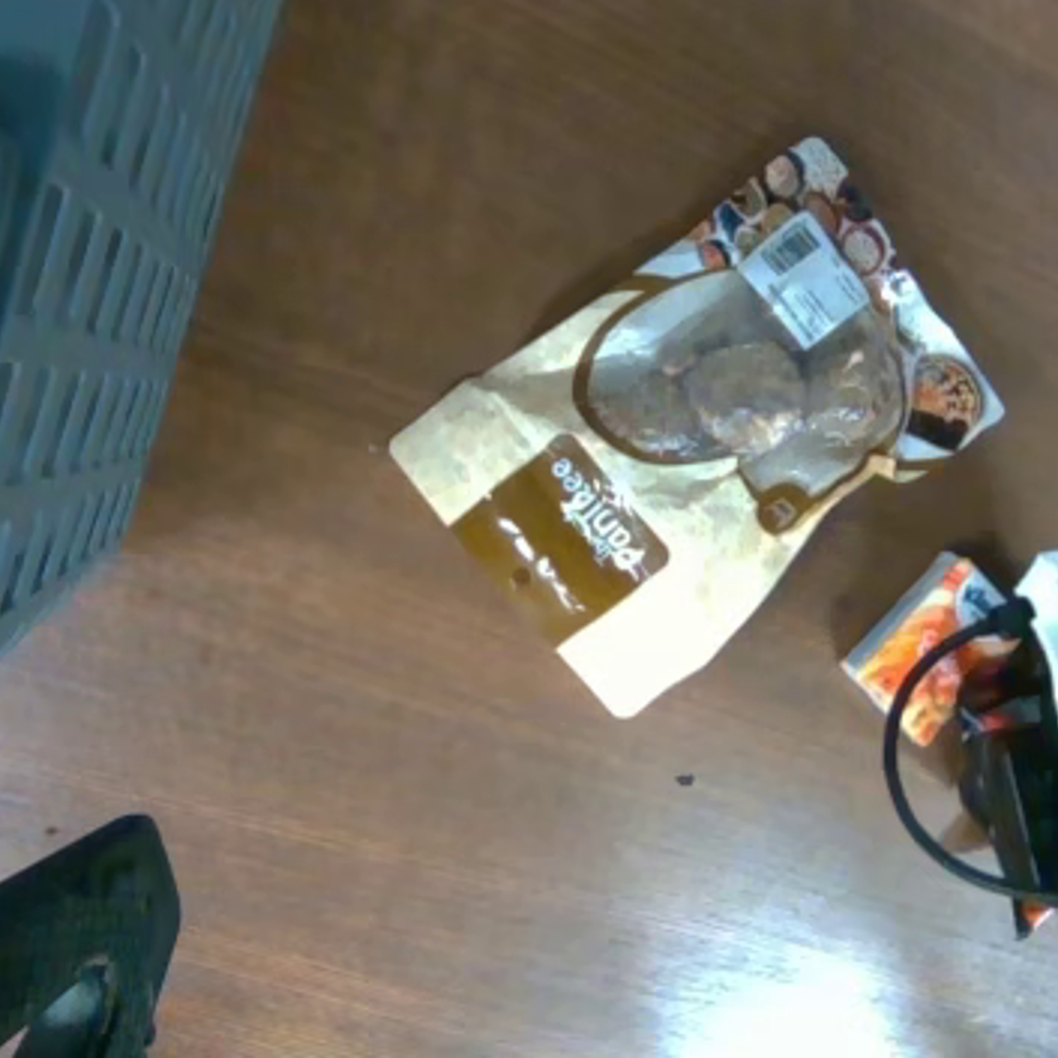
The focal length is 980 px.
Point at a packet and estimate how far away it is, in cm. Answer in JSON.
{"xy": [633, 469], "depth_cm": 40.8}
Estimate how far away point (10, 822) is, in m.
0.396
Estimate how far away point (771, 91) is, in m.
0.433
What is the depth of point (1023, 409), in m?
0.471
